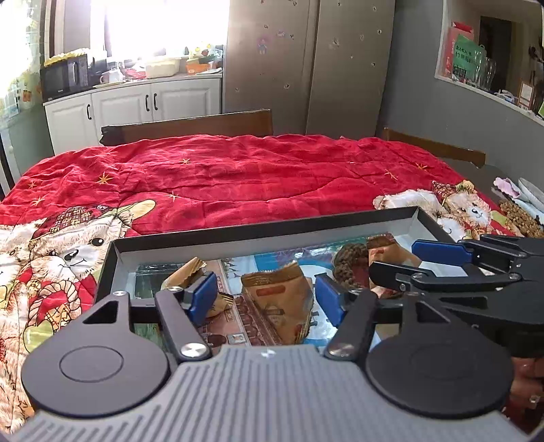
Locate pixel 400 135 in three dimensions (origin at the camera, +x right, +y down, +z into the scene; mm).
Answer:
(382, -236, 640)

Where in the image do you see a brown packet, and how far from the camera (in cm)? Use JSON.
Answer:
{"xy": [278, 299], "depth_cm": 15.7}

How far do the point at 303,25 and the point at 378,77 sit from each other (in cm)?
53.1

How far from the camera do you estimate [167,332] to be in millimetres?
71

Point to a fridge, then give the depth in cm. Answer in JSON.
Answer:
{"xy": [306, 68], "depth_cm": 113.1}

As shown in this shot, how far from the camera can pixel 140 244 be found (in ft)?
0.623

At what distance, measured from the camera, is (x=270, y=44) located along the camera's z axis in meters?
1.032

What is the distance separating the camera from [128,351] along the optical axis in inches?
2.13

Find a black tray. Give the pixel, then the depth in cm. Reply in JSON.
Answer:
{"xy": [258, 226], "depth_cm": 21.5}

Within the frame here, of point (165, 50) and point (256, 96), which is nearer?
point (256, 96)

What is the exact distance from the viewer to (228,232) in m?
0.209

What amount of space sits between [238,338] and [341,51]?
4.574 ft

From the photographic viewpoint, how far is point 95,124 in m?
1.354

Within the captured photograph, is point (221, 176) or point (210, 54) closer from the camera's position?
point (221, 176)

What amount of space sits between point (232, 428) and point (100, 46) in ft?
7.623

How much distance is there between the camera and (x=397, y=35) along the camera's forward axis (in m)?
1.066

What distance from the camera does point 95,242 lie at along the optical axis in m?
0.225

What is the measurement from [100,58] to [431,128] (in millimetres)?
2196

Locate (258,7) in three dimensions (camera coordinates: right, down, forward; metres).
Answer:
(-0.049, -0.992, 0.903)
